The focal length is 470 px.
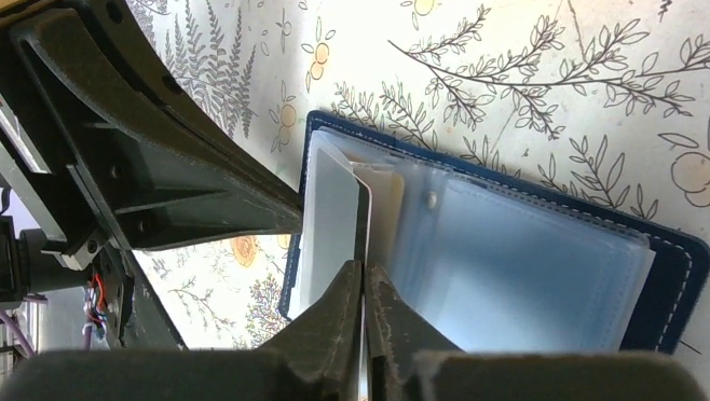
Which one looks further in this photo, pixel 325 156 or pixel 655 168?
pixel 325 156

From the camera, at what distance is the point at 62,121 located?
175 mm

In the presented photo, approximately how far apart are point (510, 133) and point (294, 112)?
0.383 ft

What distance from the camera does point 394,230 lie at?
0.530 ft

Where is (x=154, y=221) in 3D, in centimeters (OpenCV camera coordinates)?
(-9.1, 1.0, 21.5)

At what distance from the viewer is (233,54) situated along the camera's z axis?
0.880 ft

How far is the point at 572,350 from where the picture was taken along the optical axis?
12.2cm

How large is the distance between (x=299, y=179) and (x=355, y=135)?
0.04m

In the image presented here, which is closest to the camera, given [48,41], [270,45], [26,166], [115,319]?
[48,41]

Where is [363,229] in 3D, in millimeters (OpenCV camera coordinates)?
(3, 10, 157)

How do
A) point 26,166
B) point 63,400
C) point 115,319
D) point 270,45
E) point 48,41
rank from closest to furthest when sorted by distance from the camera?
point 63,400 < point 48,41 < point 26,166 < point 270,45 < point 115,319

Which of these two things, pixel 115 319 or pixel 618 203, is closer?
pixel 618 203

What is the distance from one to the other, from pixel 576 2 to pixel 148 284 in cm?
37.7

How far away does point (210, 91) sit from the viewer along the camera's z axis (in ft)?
0.96

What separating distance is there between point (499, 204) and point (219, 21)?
0.21 metres

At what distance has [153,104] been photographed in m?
0.19

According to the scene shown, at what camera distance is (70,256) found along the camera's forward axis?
195mm

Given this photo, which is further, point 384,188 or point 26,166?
point 26,166

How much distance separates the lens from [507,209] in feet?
0.45

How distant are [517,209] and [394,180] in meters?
0.05

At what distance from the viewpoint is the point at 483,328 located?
144 mm

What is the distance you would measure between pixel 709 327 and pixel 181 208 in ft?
0.64

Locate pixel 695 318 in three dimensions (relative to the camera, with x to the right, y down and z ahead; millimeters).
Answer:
(83, 29, 109)
